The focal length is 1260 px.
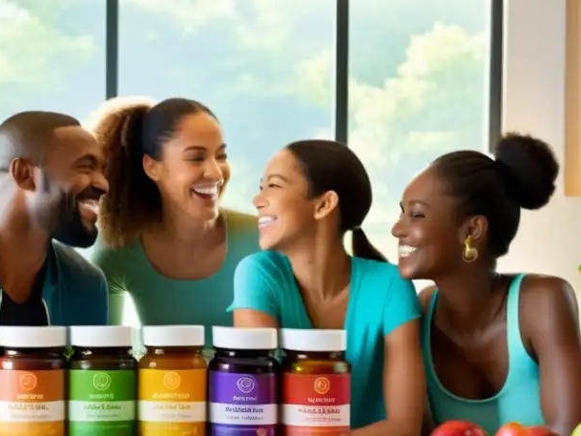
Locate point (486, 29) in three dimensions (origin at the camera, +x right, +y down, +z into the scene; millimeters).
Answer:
(684, -662, 4479)

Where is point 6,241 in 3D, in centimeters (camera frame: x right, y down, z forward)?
(-48, 4, 209)

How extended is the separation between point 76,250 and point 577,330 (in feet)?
3.14

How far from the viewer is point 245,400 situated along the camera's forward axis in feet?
5.50

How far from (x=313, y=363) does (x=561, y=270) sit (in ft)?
9.38

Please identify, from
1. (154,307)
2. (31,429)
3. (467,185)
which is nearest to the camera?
(31,429)

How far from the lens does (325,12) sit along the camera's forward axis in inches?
175

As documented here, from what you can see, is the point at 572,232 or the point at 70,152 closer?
the point at 70,152

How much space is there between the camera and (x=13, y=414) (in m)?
1.65

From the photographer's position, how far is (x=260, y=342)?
1.67 m

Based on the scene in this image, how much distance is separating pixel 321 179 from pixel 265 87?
240 centimetres

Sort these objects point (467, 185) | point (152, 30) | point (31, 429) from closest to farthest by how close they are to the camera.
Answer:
point (31, 429) < point (467, 185) < point (152, 30)

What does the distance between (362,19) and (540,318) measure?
262 centimetres

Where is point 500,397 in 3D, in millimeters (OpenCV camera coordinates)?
(330, 282, 2003)

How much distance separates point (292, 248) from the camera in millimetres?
2058

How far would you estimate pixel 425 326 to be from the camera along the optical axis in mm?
2051

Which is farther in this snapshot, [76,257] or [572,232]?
[572,232]

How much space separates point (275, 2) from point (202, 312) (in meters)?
2.11

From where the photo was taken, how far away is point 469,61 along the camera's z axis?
449cm

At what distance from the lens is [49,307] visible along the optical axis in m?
2.13

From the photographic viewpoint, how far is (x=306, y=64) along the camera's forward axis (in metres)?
4.44

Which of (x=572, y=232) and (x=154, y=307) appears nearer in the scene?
(x=154, y=307)

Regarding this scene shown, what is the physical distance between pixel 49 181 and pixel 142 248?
507 millimetres
